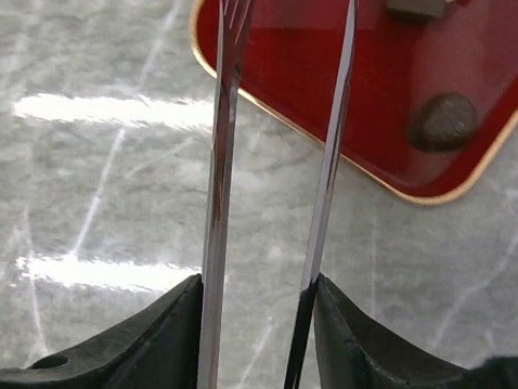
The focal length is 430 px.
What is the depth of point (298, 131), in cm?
23.9
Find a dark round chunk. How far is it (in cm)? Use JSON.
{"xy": [443, 125], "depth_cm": 21.5}
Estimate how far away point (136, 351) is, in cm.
8.3
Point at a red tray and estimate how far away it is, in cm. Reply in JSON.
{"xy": [499, 41], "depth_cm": 22.4}
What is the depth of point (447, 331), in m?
0.25
